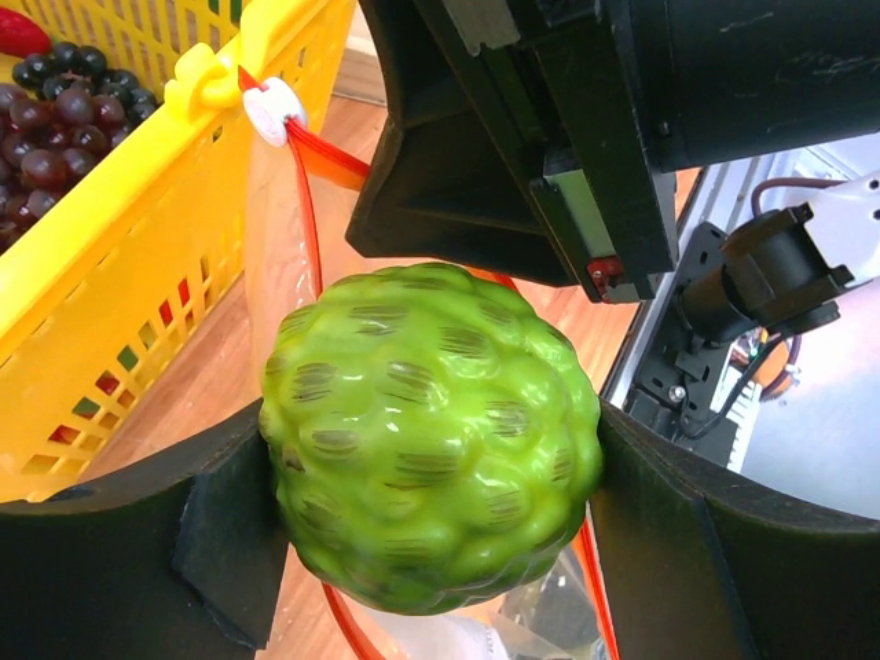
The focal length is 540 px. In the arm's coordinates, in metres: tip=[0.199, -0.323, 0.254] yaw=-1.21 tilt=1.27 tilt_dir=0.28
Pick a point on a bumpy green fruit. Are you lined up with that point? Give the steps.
Bumpy green fruit: at (429, 415)
Going straight down, the gripper lands at: (445, 401)
Gap right in the image ≈ -0.015 m
Gap up in the image ≈ -0.018 m
Image right, in the arm's axes = (cos(yaw), sin(yaw)) = (cos(-1.21), sin(-1.21)) = (0.353, -0.936)
Image up, in the arm's axes = (-sin(yaw), cos(yaw)) = (0.936, 0.353)
Move = gap right * image right + gap up * image up = -0.015 * (0.353, -0.936) + (-0.018) * (0.936, 0.353) = (-0.022, 0.008) m
New position = tip + move = (0.199, -0.323) + (-0.022, 0.008) = (0.177, -0.315) m
Distance to move = sqrt((-0.022)^2 + 0.008^2) = 0.023 m
Lined up (within 0.02 m)? 0.023 >= 0.02, so no
